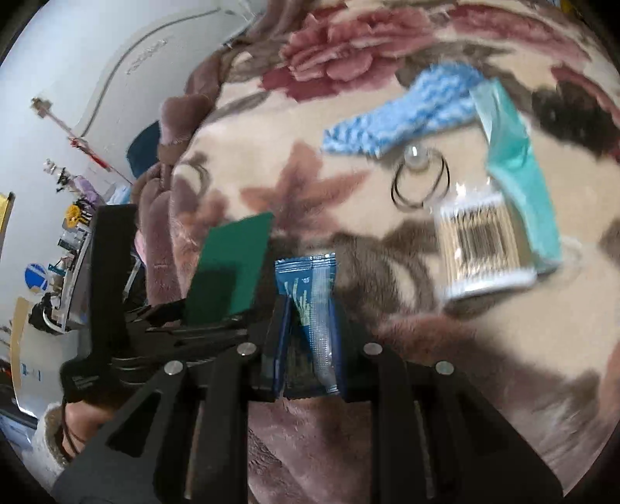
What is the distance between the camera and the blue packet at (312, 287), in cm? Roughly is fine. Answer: 11 cm
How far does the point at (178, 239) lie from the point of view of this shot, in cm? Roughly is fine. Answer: 29 cm
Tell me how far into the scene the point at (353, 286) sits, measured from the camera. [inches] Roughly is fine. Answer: 7 in
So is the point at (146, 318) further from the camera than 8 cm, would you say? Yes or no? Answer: yes
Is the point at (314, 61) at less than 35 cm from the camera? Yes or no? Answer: no
